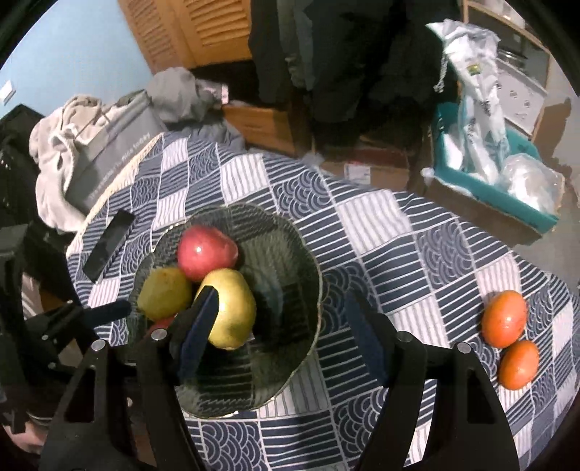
Order the patterned tablecloth at (x=417, y=246) and the spot at (x=267, y=125) by distance to the camera: which is closest?
A: the spot at (x=267, y=125)
B: the patterned tablecloth at (x=417, y=246)
Answer: B
Say the depth of the spot at (x=427, y=241).
A: 223 mm
B: 429 mm
Answer: A
How distant is the patterned tablecloth at (x=417, y=246) from the spot at (x=267, y=125)?
A: 712 mm
B: 1725 mm
C: 457 mm
D: 1108 mm
Answer: A
Depth reading at the spot at (x=423, y=187)?
A: 245 mm
B: 155 mm
C: 386 mm
D: 610 mm
Answer: C
If you measured straight from the spot at (x=269, y=293) to the spot at (x=427, y=241) with a ruler, what would you get?
A: 118 mm
B: 197 mm
Answer: B
Of the spot at (x=212, y=213) and the spot at (x=269, y=293), which has the smaller depth?
A: the spot at (x=212, y=213)
B: the spot at (x=269, y=293)
Answer: B
Order the spot at (x=353, y=134) and the spot at (x=414, y=104) by distance to the camera: which is closest?
A: the spot at (x=353, y=134)
B: the spot at (x=414, y=104)
Answer: B
need distance the spot at (x=212, y=213) to the spot at (x=353, y=134)
A: 591 mm
B: 411 mm
Answer: A
